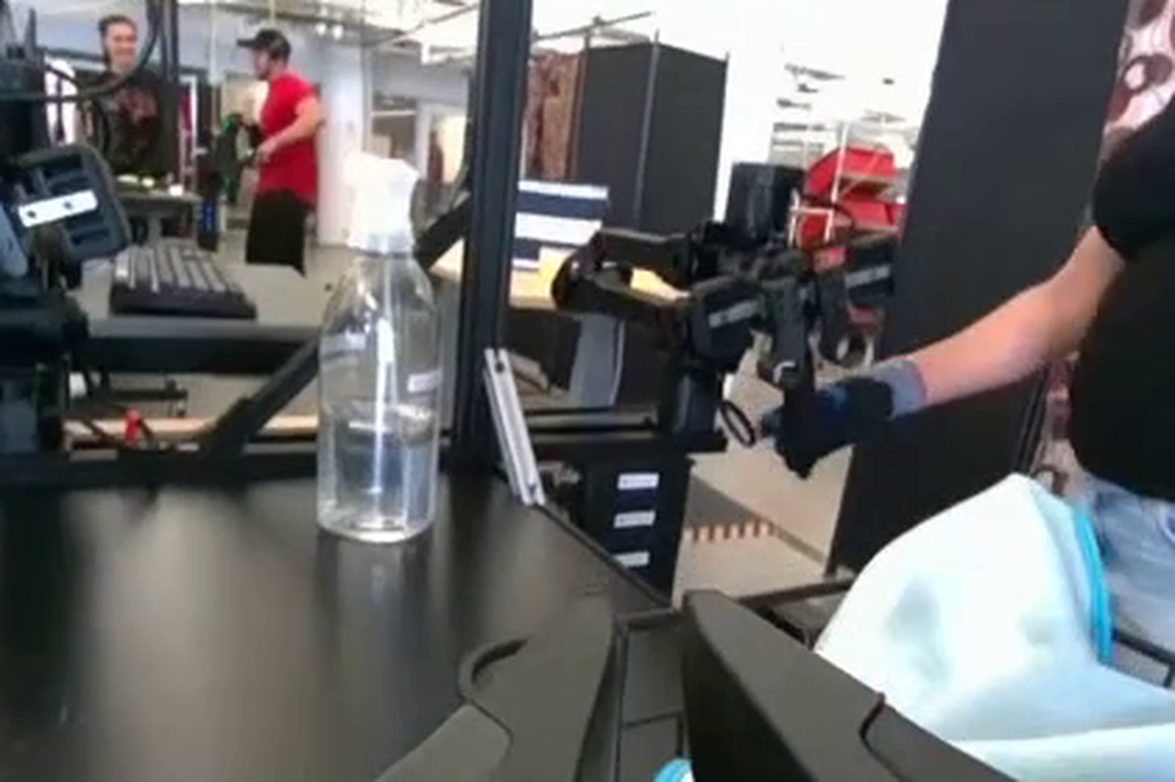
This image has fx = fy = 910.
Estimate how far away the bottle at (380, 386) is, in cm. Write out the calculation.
Physical size ≈ 25.6 cm
Edge pixels: (380, 157), (380, 540)
Size in the image = 540 - 157 = 383 px
Depth = focal length · physical size / size in the image = 910 · 25.6 / 383 = 60.8 cm
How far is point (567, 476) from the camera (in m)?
0.887
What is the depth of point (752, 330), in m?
0.873
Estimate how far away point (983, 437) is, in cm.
243.1
